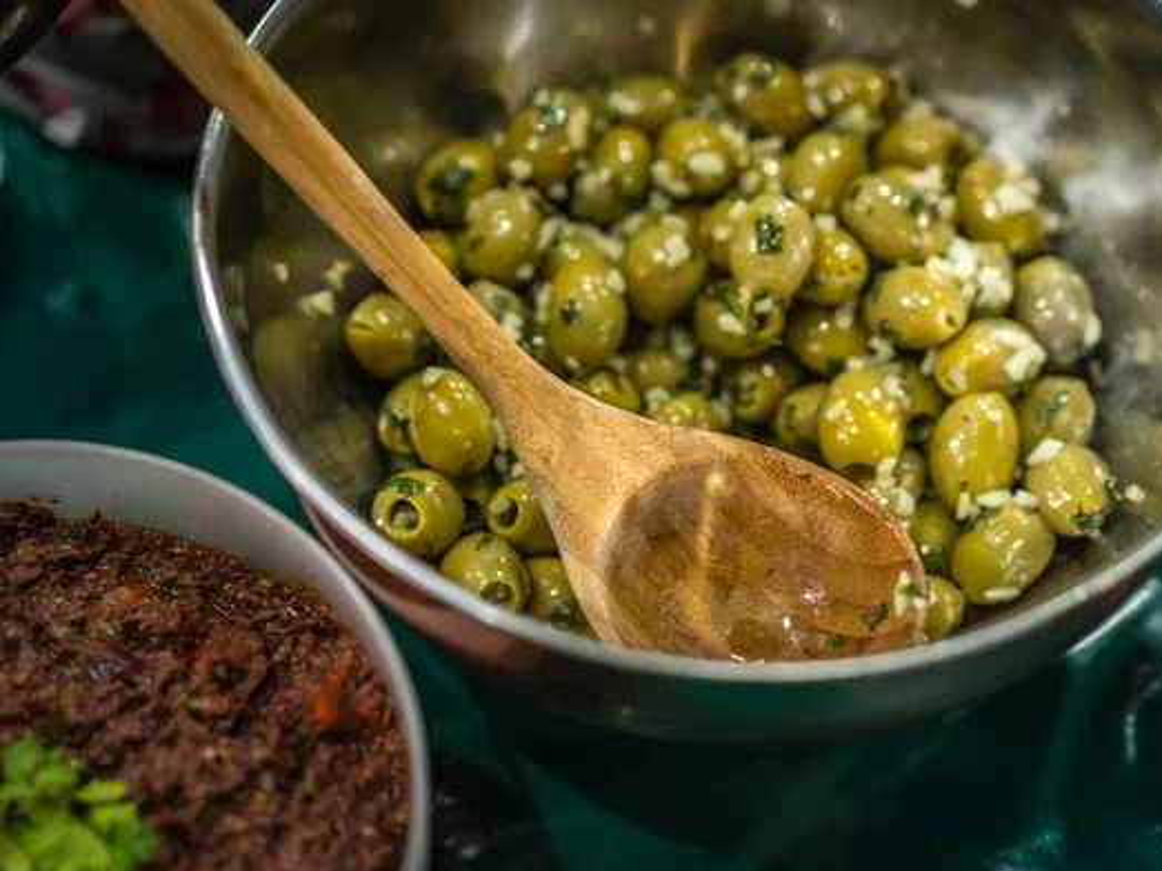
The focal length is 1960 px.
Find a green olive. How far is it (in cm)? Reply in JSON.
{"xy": [974, 447], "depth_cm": 43.7}
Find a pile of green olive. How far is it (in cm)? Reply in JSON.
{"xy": [754, 321], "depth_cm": 45.0}
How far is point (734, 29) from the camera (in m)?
0.495
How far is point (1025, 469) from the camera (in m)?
0.448
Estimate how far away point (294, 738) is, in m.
0.379
